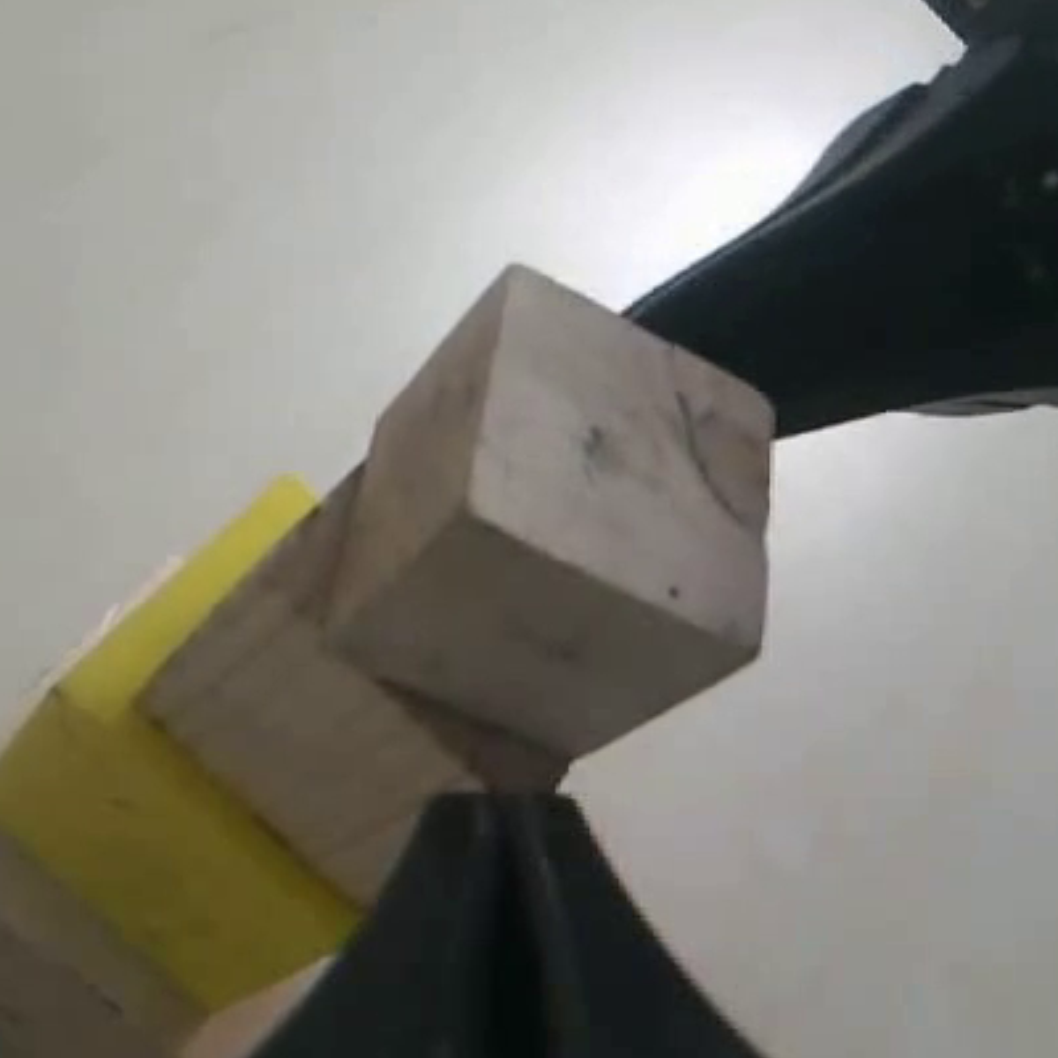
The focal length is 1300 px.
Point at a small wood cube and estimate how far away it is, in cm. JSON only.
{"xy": [554, 569], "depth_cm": 13.8}
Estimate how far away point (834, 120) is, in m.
0.662
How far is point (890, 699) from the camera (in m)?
0.496
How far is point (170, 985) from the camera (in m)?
0.240
